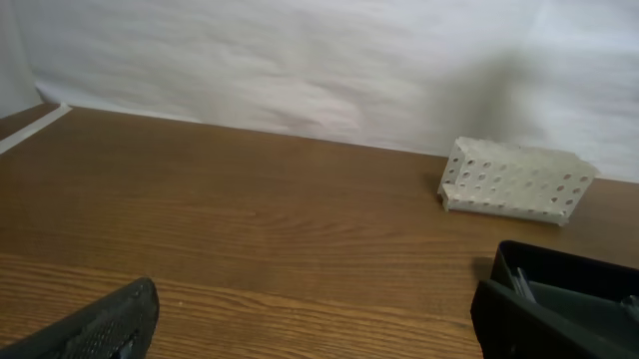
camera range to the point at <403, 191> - 0.507 meters
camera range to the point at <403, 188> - 0.513 meters
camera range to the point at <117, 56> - 0.600 meters
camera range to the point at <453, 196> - 0.471 meters
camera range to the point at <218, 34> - 0.563 meters
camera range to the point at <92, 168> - 0.467 meters
